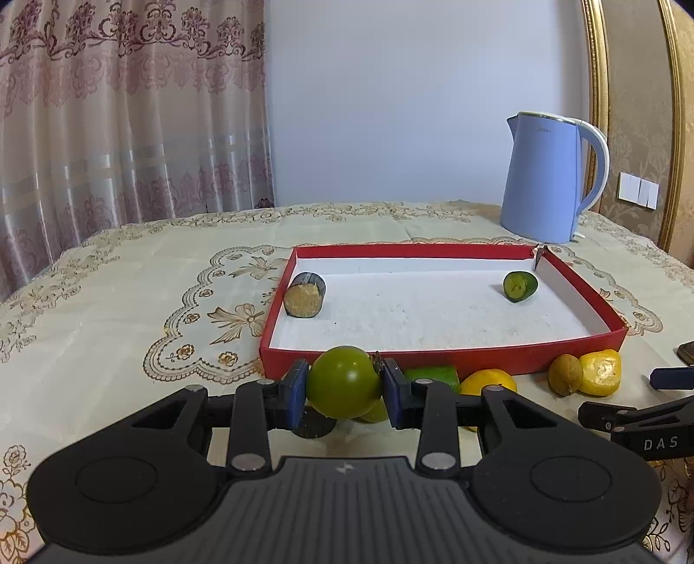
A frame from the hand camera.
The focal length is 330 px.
If they were matching objects, which would take up fewer pixels in this wrist-camera shot, the dark cut cylinder at 304,294 or the round green fruit at 343,384? Format: JSON
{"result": "the dark cut cylinder"}
With fake shallow focus locked on the nearest part of the scene, which of the dark cut cylinder at 304,294 or the round green fruit at 343,384 would look crisper? Format: JSON
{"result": "the round green fruit"}
